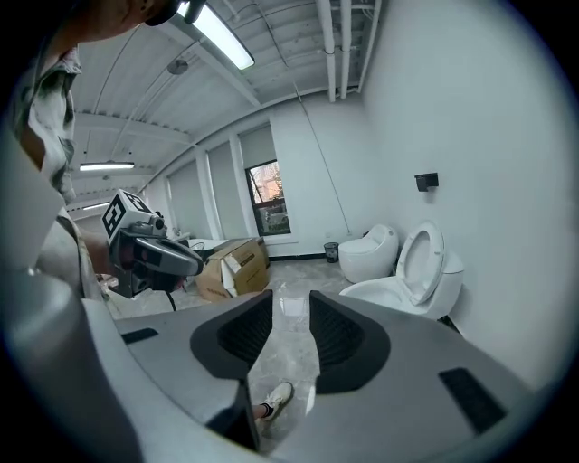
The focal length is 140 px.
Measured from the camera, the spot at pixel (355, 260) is 1.35 metres away.
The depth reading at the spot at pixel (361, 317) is 0.06 metres.
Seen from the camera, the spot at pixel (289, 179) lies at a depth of 2.19 metres.
